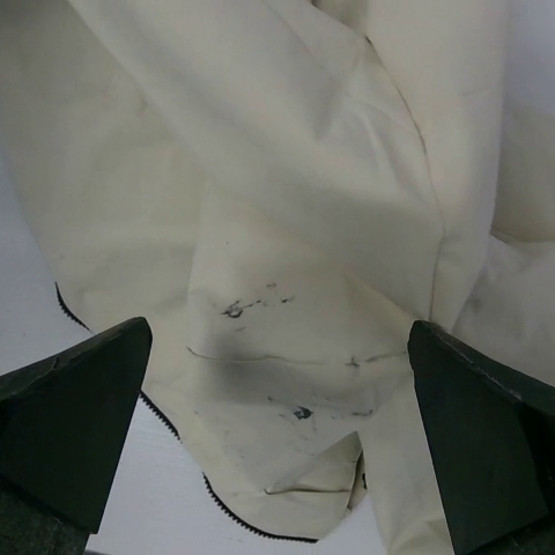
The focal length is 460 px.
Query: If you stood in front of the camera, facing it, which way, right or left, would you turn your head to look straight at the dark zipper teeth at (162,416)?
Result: right
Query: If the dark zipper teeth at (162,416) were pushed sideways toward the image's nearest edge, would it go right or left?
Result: left
